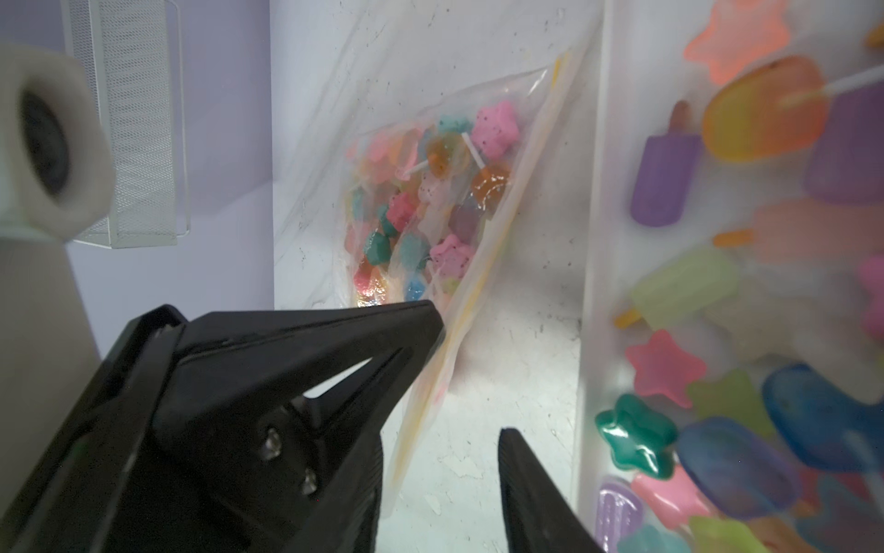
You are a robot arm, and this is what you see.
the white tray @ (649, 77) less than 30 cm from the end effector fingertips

Yes.

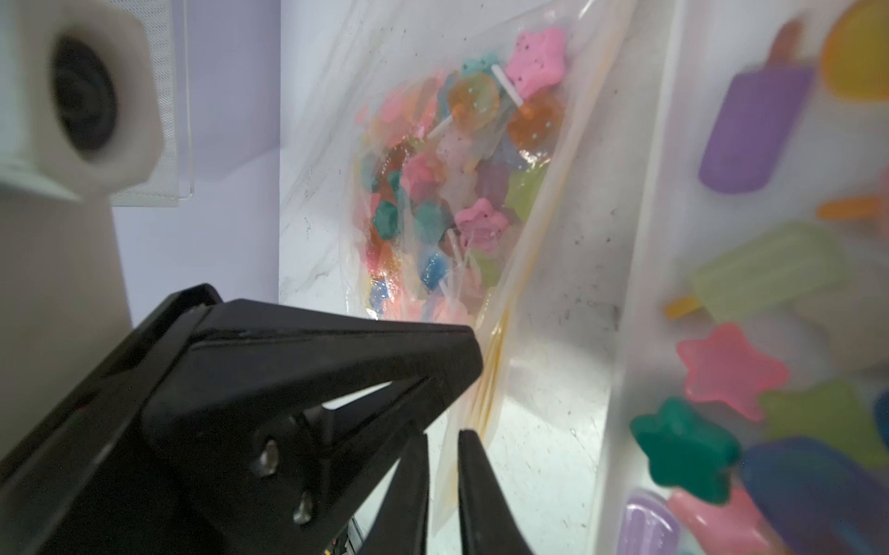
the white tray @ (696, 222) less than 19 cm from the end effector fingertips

Yes.

